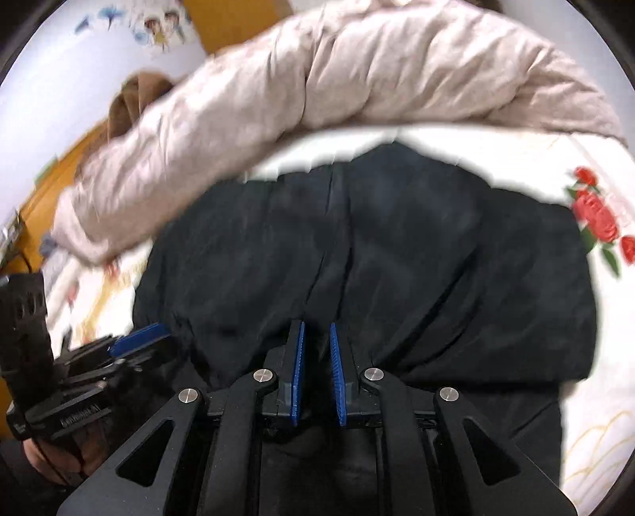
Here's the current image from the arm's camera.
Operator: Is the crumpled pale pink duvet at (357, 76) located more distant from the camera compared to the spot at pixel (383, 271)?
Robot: yes
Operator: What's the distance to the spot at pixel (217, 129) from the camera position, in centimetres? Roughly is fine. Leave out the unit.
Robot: 38
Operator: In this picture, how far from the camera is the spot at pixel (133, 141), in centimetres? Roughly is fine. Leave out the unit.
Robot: 36
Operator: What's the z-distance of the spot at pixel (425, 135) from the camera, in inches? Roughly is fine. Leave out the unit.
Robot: 14
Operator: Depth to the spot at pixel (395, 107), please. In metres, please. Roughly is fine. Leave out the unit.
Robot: 0.36
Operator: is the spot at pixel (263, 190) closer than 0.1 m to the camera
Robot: no
